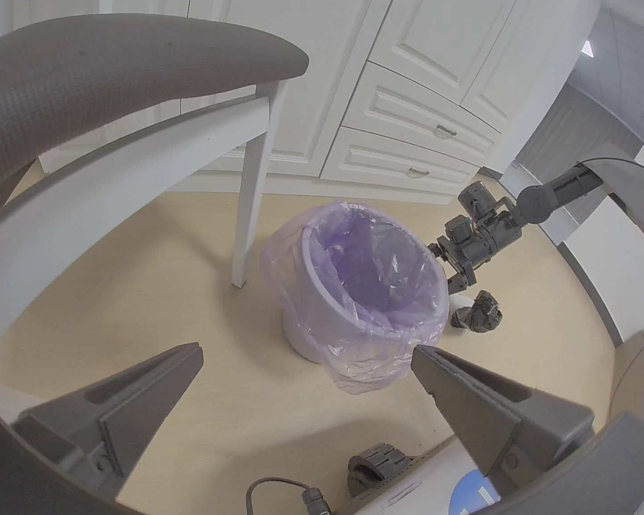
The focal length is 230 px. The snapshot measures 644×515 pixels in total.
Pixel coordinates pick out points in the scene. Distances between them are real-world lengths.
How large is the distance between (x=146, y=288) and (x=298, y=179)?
1.648ft

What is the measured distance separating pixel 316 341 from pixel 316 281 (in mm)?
71

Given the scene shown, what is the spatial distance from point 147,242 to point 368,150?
655 mm

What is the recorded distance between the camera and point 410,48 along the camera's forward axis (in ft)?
1.373

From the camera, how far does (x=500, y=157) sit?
177.7cm

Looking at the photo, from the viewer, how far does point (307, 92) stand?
0.459 metres

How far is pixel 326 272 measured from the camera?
0.274m

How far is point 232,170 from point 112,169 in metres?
0.540

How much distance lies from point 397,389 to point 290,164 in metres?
0.624

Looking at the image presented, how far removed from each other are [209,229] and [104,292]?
0.279m

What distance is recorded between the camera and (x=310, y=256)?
276mm

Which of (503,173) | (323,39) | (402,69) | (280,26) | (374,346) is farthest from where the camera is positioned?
(503,173)

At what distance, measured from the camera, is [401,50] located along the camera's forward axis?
420 millimetres

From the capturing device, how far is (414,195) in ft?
3.065

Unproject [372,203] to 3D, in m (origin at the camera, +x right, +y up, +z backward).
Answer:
(0.193, 0.203, -0.860)

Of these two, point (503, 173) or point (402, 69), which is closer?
point (402, 69)

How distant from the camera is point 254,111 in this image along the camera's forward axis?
0.185 meters

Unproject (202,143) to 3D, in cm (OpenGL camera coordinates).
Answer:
(-8.5, 8.0, -14.0)

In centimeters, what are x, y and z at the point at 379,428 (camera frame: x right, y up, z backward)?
(11.5, -33.8, -39.9)

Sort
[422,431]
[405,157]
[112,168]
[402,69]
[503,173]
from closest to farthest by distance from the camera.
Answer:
[112,168] → [422,431] → [402,69] → [405,157] → [503,173]

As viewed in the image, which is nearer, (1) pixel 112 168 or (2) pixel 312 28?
(1) pixel 112 168

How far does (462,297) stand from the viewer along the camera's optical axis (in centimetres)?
61.9

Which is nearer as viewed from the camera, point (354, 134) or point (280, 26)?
point (280, 26)
